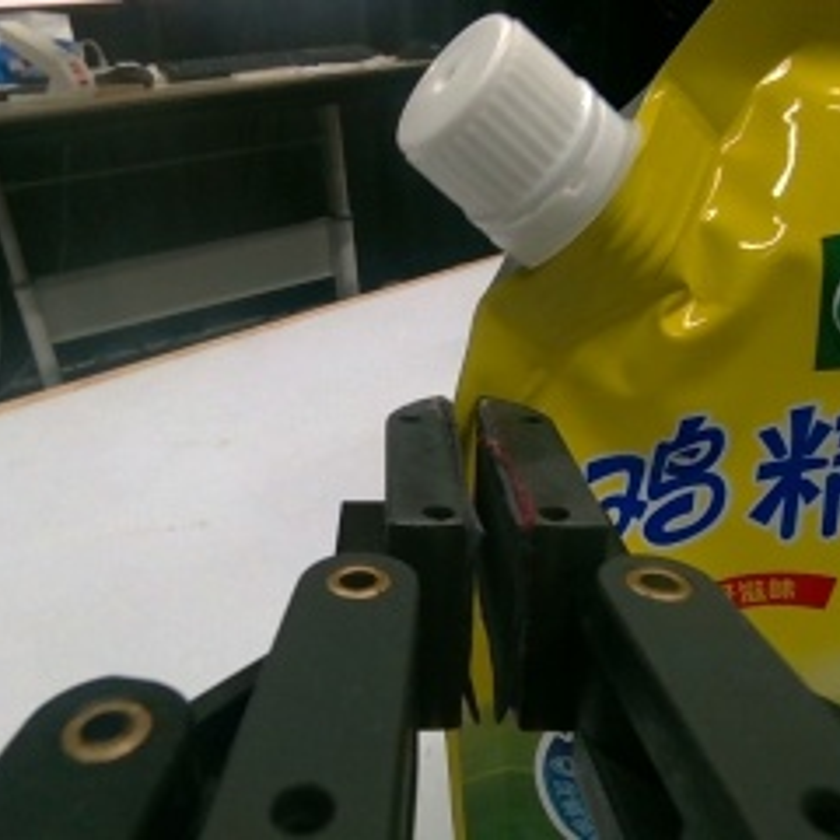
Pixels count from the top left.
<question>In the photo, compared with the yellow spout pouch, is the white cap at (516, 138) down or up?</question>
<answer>Up.</answer>
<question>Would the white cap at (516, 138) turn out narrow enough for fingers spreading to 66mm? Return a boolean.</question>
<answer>True</answer>
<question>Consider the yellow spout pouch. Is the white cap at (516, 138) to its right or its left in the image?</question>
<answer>Left.</answer>
